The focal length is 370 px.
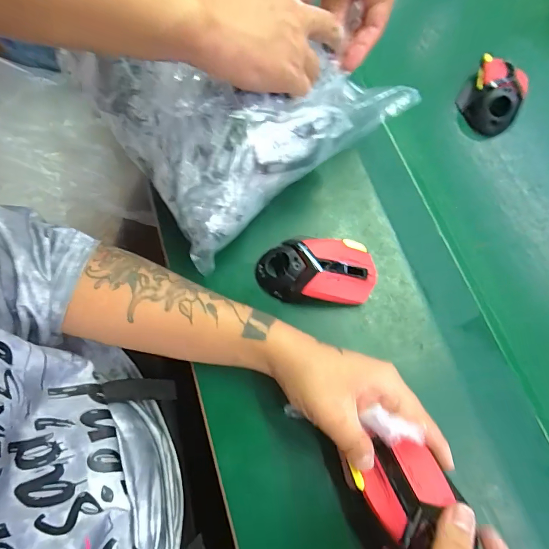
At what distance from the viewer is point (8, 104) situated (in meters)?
0.540

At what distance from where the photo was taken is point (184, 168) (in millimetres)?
337

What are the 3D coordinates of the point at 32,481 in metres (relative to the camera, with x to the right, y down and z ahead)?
(-0.175, 0.149, 0.266)

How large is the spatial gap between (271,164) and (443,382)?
10.46 inches

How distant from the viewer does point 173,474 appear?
0.401 m

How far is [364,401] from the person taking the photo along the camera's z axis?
29.1 centimetres

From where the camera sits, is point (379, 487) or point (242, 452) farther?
point (242, 452)

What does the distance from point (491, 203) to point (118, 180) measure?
52.9 centimetres

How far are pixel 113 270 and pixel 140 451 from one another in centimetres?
18.3

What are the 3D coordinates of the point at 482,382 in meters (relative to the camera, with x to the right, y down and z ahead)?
(0.201, 0.104, 0.357)

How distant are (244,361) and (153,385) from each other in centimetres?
15.0

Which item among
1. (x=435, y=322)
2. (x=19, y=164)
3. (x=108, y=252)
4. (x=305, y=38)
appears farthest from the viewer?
(x=19, y=164)

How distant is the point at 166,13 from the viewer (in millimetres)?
237

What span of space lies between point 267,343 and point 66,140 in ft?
1.650

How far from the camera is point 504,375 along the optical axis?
36.0cm

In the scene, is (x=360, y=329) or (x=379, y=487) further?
(x=360, y=329)

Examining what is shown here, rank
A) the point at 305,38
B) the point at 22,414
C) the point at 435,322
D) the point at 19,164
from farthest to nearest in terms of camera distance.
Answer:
the point at 19,164 → the point at 435,322 → the point at 305,38 → the point at 22,414

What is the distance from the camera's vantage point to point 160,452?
39.1 cm

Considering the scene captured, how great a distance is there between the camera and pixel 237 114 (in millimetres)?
320

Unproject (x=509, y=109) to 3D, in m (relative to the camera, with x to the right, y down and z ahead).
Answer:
(0.283, -0.198, 0.444)

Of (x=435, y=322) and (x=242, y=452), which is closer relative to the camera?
(x=242, y=452)

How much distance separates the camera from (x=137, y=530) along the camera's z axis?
1.076 feet

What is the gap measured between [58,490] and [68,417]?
5.5cm
